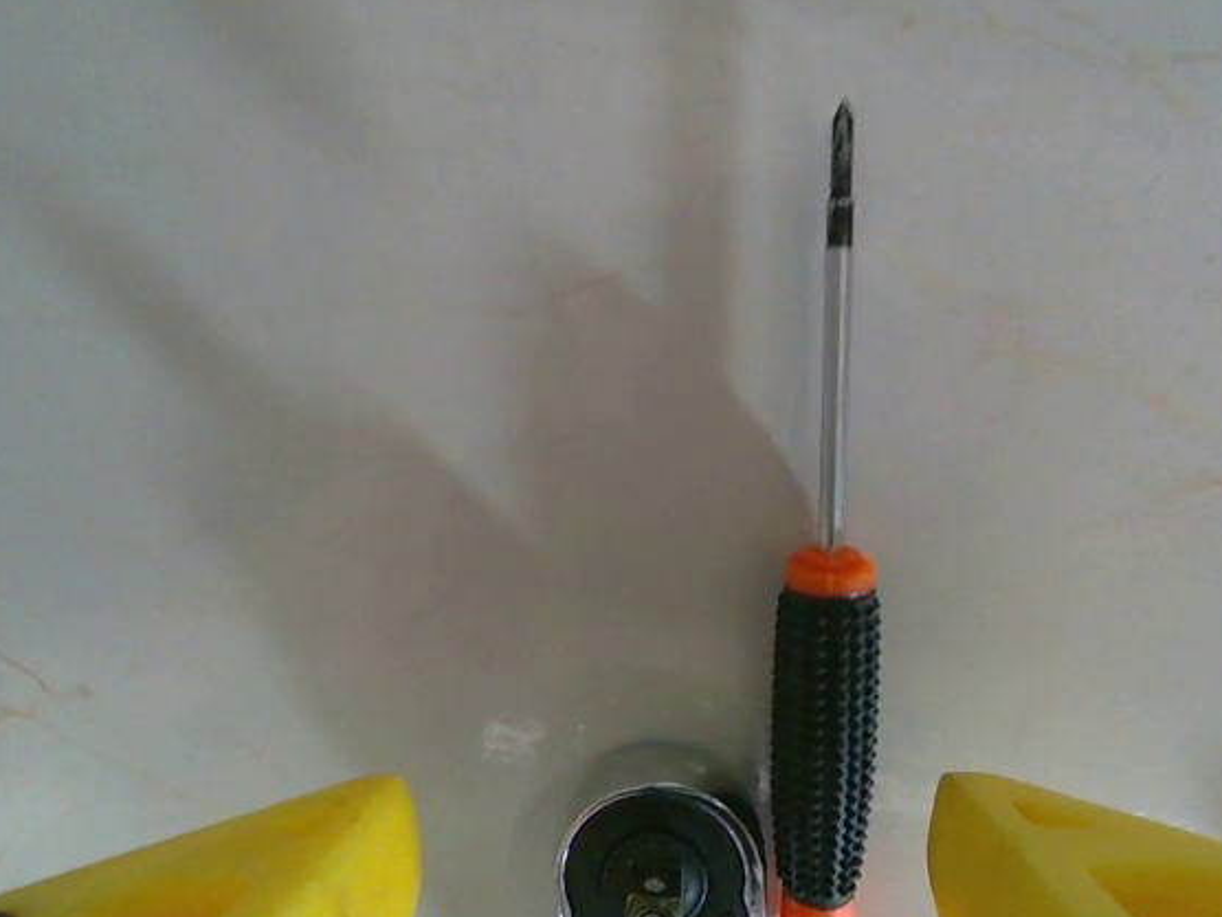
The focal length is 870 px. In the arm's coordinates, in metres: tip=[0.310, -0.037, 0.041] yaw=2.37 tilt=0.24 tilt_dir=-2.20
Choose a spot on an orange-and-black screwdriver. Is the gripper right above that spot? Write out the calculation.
Orange-and-black screwdriver: at (825, 630)
Where the gripper would land: (678, 722)
Error right in the picture: about 0.017 m
Error up in the picture: about 0.017 m
Picture right, in the arm's axes = (cos(yaw), sin(yaw)) = (cos(2.37), sin(2.37)) = (-0.717, 0.697)
Picture up, in the arm's axes = (-sin(yaw), cos(yaw)) = (-0.697, -0.717)
Move = error right * picture right + error up * picture up = 0.017 * (-0.717, 0.697) + 0.017 * (-0.697, -0.717) = (-0.024, 0.000) m
Target = tip + move = (0.310, -0.037) + (-0.024, 0.000) = (0.286, -0.037) m
Length of the move = sqrt((-0.024)^2 + 0.000^2) = 0.024 m
Lined up (within 0.02 m)? 0.024 >= 0.02, so no
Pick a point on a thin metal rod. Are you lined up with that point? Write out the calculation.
Thin metal rod: at (840, 174)
Where the gripper would land: (678, 722)
Error right in the picture: about 0.019 m
Error up in the picture: about 0.068 m
Picture right, in the arm's axes = (cos(yaw), sin(yaw)) = (cos(2.37), sin(2.37)) = (-0.717, 0.697)
Picture up, in the arm's axes = (-sin(yaw), cos(yaw)) = (-0.697, -0.717)
Move = error right * picture right + error up * picture up = 0.019 * (-0.717, 0.697) + 0.068 * (-0.697, -0.717) = (-0.061, -0.036) m
Target = tip + move = (0.310, -0.037) + (-0.061, -0.036) = (0.249, -0.073) m
Length of the move = sqrt((-0.061)^2 + (-0.036)^2) = 0.071 m
Lined up (within 0.02 m)? 0.071 >= 0.02, so no
